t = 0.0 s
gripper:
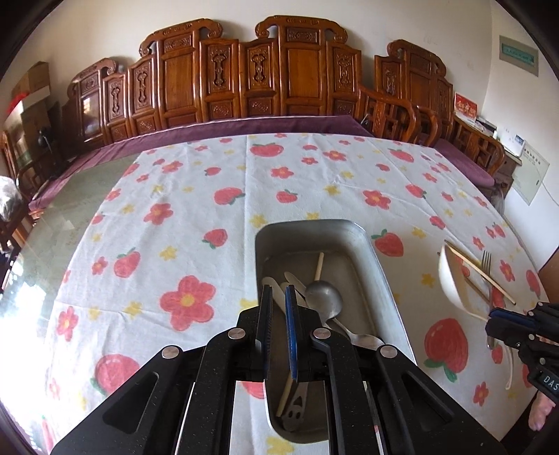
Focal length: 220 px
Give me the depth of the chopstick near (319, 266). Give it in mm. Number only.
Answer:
252
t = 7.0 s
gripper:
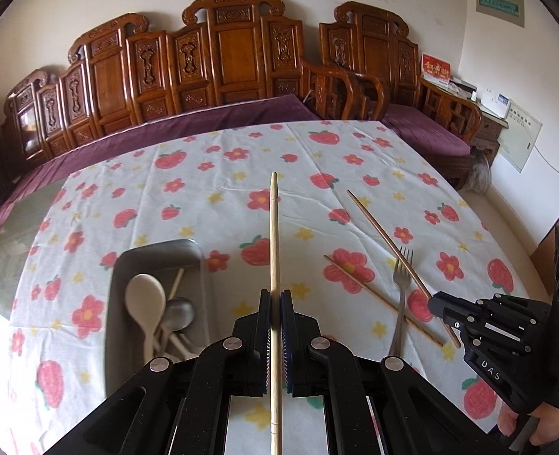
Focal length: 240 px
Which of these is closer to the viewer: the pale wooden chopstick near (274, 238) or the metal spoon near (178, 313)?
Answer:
pale wooden chopstick
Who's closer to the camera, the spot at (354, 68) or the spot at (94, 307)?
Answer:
spot at (94, 307)
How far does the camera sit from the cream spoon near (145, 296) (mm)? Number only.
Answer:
237
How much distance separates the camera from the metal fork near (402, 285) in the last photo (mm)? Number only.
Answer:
286
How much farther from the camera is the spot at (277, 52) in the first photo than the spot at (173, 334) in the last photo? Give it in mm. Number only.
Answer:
617
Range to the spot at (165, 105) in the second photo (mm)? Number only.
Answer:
1011
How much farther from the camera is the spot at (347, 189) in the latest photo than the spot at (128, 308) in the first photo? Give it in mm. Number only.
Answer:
212
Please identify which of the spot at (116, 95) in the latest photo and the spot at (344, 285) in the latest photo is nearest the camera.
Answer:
spot at (344, 285) in the latest photo
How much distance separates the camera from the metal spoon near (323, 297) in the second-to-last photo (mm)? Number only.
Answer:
221
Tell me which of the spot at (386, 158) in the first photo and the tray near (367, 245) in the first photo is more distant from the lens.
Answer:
spot at (386, 158) in the first photo
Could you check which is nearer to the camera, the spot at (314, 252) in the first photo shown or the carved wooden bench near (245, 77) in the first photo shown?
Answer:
spot at (314, 252) in the first photo shown
